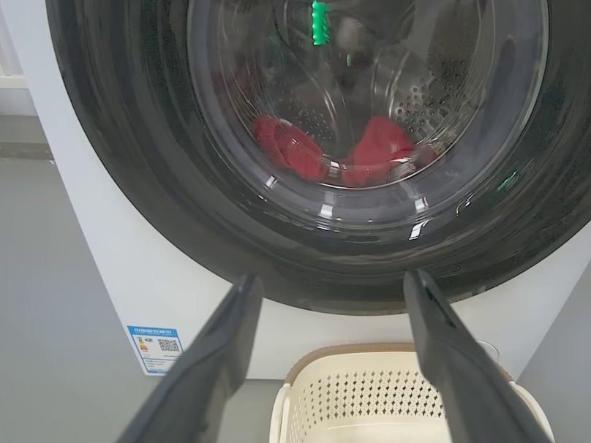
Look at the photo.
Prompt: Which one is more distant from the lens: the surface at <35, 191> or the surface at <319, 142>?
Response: surface at <35, 191>

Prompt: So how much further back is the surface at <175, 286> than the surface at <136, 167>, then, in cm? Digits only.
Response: 11.1

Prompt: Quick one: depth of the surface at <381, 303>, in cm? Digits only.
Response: 37.0

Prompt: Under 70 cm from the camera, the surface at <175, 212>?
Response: yes

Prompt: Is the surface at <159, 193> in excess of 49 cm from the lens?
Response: no

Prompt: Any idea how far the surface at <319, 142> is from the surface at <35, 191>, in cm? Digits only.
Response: 94.6

